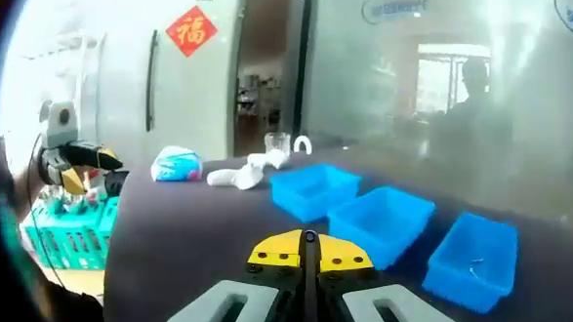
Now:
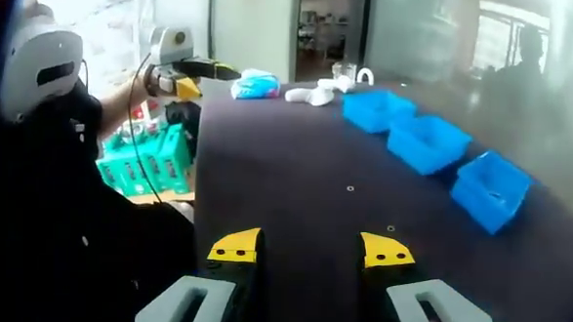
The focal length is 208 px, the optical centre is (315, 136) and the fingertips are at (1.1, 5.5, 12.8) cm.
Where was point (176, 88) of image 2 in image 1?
[62, 179]
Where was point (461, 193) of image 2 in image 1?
[436, 283]
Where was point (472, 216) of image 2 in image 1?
[454, 301]
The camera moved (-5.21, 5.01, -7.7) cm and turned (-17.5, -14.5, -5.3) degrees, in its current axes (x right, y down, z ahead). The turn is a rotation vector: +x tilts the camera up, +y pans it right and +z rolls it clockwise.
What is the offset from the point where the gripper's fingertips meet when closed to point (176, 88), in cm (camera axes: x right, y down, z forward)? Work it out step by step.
In image 1: (62, 179)
Lens distortion: too large to triangulate
Depth by eye: about 24.1 cm
Right of the camera: about -19.9 cm
Down from the camera: about -6.9 cm
Offset = (right, down, depth) - fingertips = (-19.9, -6.9, 24.1) - (1.1, 5.5, 12.8) = (-21.0, -12.4, 11.3) cm
Between the fingers? no
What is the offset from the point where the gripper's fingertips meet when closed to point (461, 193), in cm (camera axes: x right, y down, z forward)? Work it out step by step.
In image 1: (436, 283)
Lens distortion: too large to triangulate
Depth by eye: about 25.6 cm
Right of the camera: about 22.7 cm
Down from the camera: about 8.9 cm
Offset = (right, down, depth) - fingertips = (22.7, 8.9, 25.6) - (1.1, 5.5, 12.8) = (21.6, 3.4, 12.8) cm
Between the fingers? no
